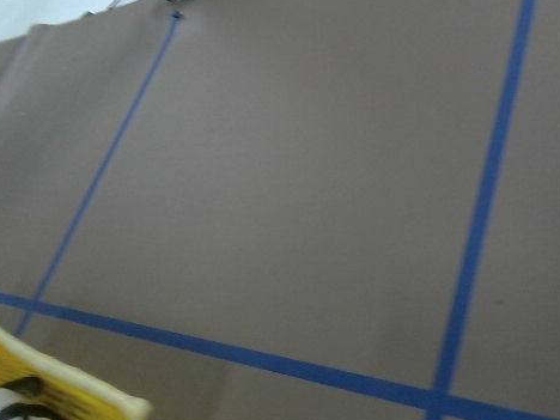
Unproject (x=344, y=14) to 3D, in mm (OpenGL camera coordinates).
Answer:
(53, 161, -447)

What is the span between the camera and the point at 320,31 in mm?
450

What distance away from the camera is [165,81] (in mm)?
520

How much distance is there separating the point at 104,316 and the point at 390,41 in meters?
0.294

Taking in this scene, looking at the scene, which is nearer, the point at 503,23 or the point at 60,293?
the point at 503,23

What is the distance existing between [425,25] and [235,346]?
0.267 meters

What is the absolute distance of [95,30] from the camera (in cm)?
67.2

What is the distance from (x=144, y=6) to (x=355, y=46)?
30.9 centimetres

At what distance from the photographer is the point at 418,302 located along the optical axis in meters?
0.308

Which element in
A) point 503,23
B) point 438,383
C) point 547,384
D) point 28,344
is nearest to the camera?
point 547,384

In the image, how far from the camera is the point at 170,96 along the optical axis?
0.503m

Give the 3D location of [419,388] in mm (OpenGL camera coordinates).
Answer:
(73, -94, -289)

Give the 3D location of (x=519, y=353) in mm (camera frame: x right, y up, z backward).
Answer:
(121, -72, -274)

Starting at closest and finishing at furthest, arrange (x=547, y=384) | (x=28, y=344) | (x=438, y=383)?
1. (x=547, y=384)
2. (x=438, y=383)
3. (x=28, y=344)

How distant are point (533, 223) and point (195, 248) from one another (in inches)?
8.74

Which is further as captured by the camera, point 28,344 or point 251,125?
point 28,344

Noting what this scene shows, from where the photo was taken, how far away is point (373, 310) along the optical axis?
1.037ft

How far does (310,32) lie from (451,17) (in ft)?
0.384

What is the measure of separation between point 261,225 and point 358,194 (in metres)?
0.070

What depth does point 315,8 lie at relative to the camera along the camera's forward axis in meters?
0.467

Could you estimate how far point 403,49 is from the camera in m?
0.401

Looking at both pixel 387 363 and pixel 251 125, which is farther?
pixel 251 125

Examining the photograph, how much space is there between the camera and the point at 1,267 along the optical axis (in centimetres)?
53.0
